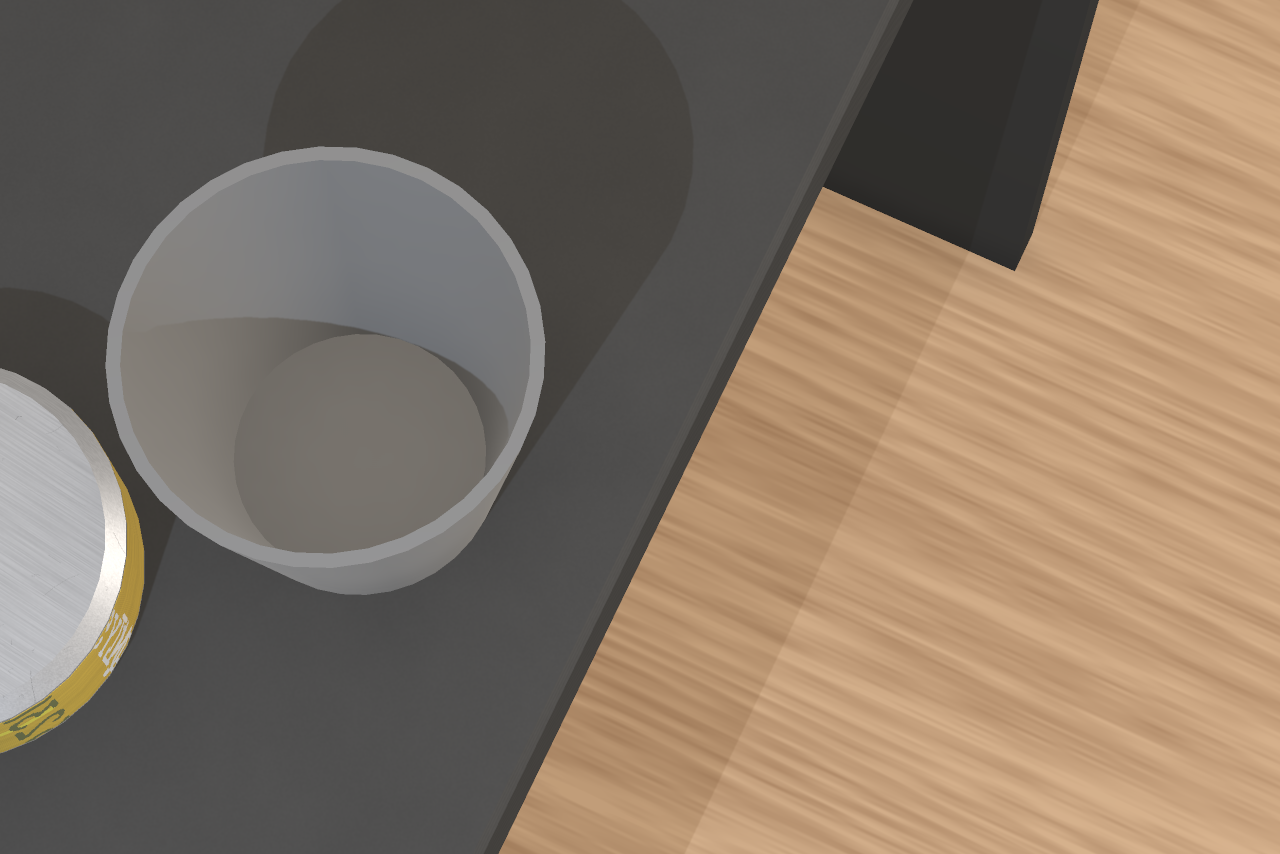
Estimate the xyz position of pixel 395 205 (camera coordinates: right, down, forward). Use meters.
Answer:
(-0.052, -0.047, 0.762)

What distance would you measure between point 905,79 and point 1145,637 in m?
0.287

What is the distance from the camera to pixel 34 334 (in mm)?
826

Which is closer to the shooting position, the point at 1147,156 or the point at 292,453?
the point at 292,453

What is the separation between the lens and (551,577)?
0.809m

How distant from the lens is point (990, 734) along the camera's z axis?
159.5cm

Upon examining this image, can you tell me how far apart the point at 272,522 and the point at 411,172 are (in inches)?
4.07

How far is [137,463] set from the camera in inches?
28.78

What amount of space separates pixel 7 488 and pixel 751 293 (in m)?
0.176

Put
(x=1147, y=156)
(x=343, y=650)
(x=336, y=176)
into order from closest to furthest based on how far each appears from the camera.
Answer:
1. (x=336, y=176)
2. (x=343, y=650)
3. (x=1147, y=156)

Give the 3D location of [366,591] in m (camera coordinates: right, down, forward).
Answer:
(-0.061, 0.037, 0.799)

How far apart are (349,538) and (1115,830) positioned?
0.836m

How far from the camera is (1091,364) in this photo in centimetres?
164.0

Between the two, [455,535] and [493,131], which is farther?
[493,131]

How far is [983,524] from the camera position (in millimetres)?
1621

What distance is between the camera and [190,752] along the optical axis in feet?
2.623

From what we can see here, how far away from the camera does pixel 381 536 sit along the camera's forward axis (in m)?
0.808
